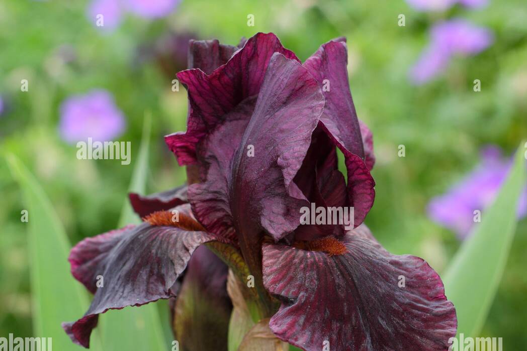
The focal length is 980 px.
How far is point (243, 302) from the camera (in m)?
0.313
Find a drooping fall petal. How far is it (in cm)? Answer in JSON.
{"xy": [362, 317], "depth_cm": 28.6}
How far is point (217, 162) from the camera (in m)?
0.309
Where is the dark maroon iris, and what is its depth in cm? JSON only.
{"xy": [265, 232], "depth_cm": 29.8}
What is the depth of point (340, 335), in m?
0.282
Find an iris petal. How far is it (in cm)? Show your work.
Location: (263, 162)
Endpoints: (243, 256), (298, 62)
Apparent size = √((298 - 243)² + (256 - 62)²) = 202 px
True size ≈ 6.1 cm
Distance = focal length × true size / apparent size = 980 × 6.1 / 202 = 29.6 cm
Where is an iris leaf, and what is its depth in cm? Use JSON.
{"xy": [50, 314], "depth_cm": 37.2}
